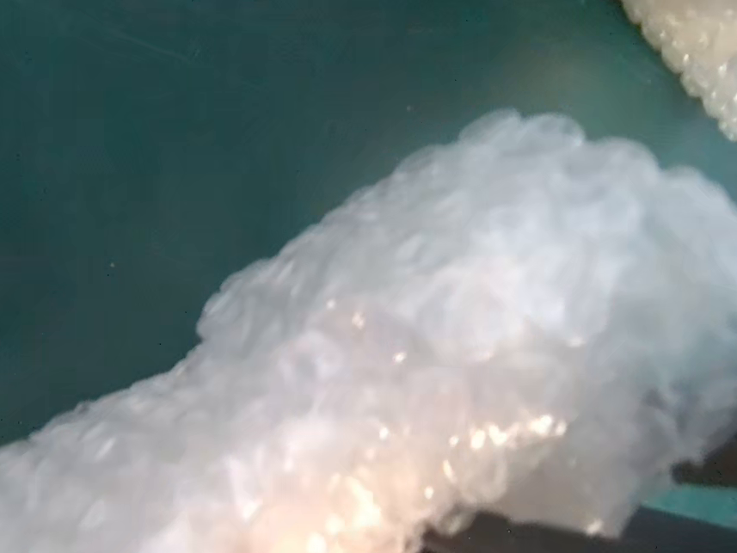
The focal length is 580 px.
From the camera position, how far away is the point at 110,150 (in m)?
0.123

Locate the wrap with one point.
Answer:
[364, 442]

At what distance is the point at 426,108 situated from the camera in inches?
6.43

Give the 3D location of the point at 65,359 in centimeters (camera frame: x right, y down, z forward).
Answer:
(-7.0, 1.8, 12.3)

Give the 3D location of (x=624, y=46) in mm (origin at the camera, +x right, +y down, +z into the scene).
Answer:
(76, -64, 197)

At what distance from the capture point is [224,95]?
135 millimetres

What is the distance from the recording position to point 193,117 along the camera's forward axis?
13.1 cm

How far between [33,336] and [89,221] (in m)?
0.027

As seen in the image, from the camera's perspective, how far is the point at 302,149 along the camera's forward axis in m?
0.146

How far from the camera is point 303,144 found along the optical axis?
146 millimetres

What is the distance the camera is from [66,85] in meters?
0.117

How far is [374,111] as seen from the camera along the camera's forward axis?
0.155 meters
